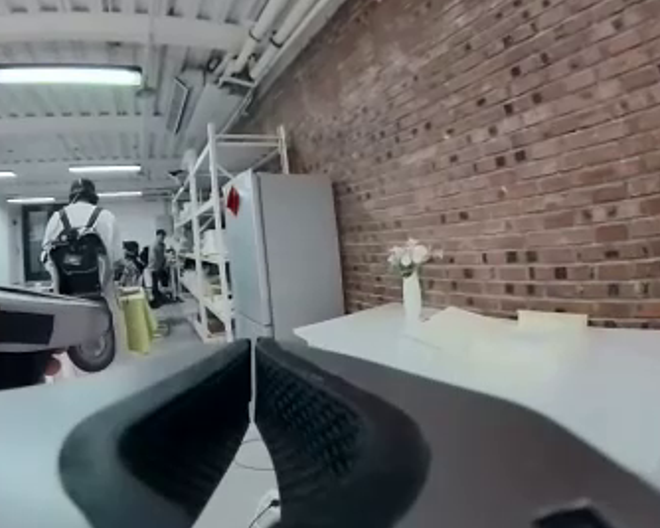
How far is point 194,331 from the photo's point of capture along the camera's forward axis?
123.56 inches

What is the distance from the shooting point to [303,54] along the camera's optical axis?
1.815 meters

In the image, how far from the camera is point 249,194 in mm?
1466

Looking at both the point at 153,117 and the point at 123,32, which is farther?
the point at 153,117

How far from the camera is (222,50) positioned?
1.962 m

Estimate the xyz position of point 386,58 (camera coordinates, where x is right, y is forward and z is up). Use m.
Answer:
(0.332, 1.297, 1.006)

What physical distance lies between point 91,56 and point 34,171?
8.535 ft

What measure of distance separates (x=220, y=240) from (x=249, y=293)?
1.559 feet

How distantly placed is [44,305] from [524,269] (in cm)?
126.5

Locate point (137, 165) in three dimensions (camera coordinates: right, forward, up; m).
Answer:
(-2.569, 3.303, 1.249)

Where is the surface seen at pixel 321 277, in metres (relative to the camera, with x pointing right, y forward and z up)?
(-0.048, 1.710, -0.078)

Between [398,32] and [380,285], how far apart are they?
129.7 cm

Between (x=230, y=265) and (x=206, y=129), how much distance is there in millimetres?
2048

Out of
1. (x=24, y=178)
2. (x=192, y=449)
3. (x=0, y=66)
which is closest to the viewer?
(x=192, y=449)

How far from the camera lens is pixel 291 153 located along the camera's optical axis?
2161 mm

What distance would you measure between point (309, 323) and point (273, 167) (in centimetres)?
132.0

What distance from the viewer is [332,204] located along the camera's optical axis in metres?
1.750

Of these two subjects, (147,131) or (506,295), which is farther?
(147,131)

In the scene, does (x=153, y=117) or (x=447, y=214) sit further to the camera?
(x=153, y=117)

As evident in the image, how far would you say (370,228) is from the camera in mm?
1649

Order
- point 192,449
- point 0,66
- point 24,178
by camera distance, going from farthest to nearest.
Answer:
point 24,178
point 0,66
point 192,449

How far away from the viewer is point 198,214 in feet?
7.528

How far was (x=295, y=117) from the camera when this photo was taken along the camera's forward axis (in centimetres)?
204.4
